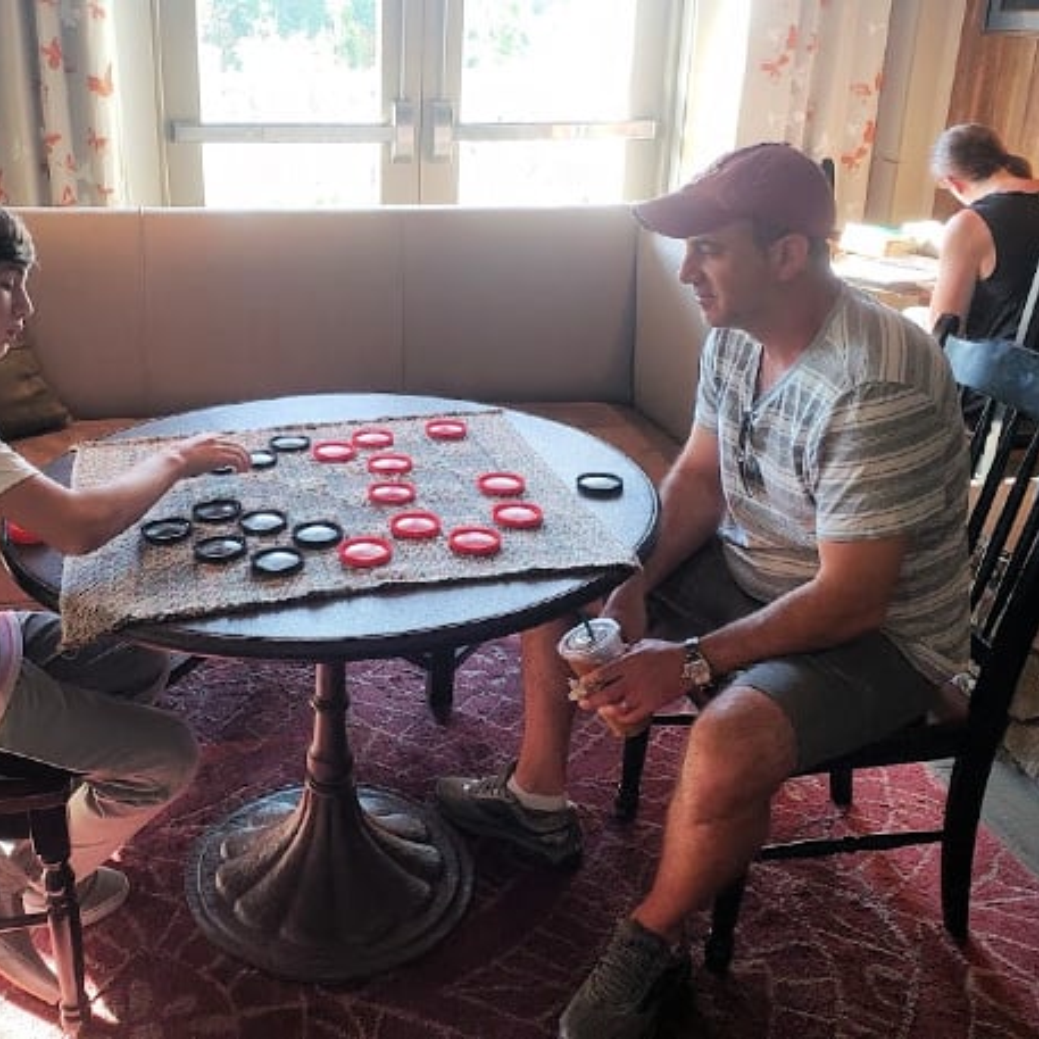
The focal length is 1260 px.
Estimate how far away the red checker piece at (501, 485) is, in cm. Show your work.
Endpoints: (477, 485), (526, 485)
True span ≈ 6.7 cm
Span in the image = 526 − 477 = 49 px
Distance from the camera = focal length × true span / span in the image = 1260 × 6.7 / 49 = 172.3 cm
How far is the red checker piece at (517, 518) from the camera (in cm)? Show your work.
Endpoints: (491, 516), (542, 516)
True span ≈ 6.6 cm
Span in the image = 542 − 491 = 51 px
Distance from the camera = focal length × true span / span in the image = 1260 × 6.6 / 51 = 163.1 cm
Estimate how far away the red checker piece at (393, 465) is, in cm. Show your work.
Endpoints: (366, 464), (413, 464)
True span ≈ 6.8 cm
Span in the image = 413 − 366 = 47 px
Distance from the camera = focal length × true span / span in the image = 1260 × 6.8 / 47 = 182.3 cm
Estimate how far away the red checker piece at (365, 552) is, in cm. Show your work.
Endpoints: (338, 554), (392, 551)
True span ≈ 6.6 cm
Span in the image = √((392 − 338)² + (554 − 551)²) = 54 px
Distance from the camera = focal length × true span / span in the image = 1260 × 6.6 / 54 = 154.0 cm
